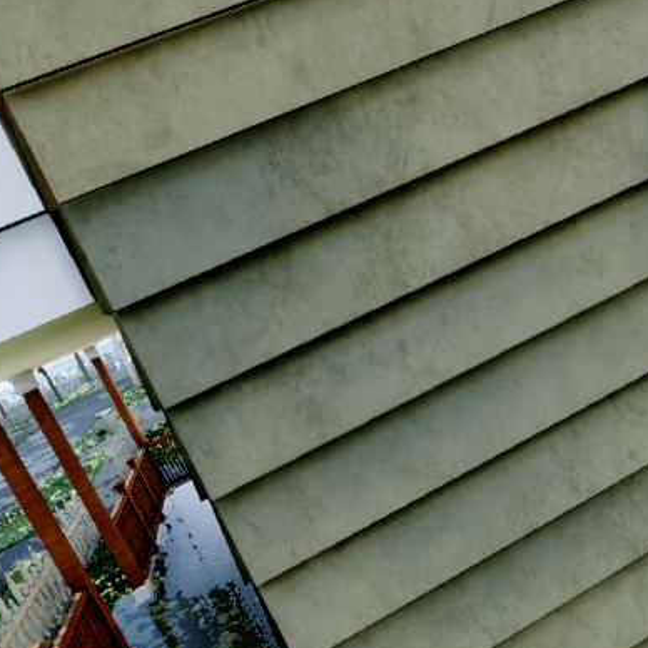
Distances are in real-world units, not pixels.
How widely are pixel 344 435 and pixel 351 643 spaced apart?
56cm

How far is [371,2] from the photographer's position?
1309mm

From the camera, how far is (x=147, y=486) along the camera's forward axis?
25.3 ft

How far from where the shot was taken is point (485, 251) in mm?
1388

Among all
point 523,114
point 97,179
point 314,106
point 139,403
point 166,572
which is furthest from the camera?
point 139,403

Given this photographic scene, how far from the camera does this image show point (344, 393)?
1.33m

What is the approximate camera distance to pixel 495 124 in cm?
138

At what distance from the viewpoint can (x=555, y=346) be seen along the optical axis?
1.46 metres

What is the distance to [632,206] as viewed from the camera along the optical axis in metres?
1.49

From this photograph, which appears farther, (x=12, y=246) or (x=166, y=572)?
(x=166, y=572)

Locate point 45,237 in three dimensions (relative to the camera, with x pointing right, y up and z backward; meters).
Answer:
(-0.62, 0.19, -1.20)

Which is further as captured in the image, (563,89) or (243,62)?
(563,89)

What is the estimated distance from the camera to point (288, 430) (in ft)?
4.26

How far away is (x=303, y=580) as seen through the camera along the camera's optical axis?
4.37ft

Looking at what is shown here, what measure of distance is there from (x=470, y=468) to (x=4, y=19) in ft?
4.87

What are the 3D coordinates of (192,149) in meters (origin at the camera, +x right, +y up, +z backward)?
(-0.29, 0.39, -1.22)

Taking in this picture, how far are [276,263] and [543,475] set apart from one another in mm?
933

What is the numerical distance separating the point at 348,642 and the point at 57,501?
14.3m

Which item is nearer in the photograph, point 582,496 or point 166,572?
point 582,496

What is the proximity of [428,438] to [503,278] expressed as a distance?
0.46m

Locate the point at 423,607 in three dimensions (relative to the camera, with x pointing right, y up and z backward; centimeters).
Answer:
(27, -77, -141)

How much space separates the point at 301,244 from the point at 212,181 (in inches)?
9.8

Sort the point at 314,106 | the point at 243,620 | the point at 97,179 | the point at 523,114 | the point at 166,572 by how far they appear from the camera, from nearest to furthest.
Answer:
1. the point at 97,179
2. the point at 314,106
3. the point at 523,114
4. the point at 243,620
5. the point at 166,572
